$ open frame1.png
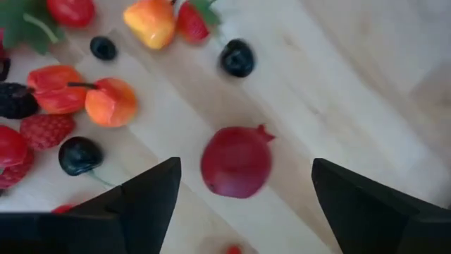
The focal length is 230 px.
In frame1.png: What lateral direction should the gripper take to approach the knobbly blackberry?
left
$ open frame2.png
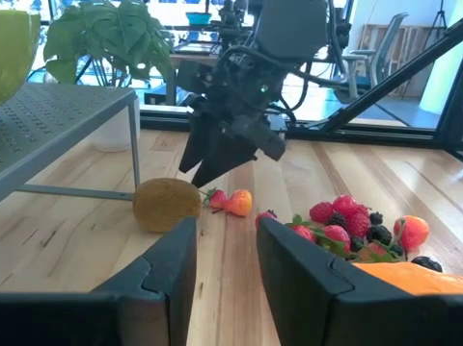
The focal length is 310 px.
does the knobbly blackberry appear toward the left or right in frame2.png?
right
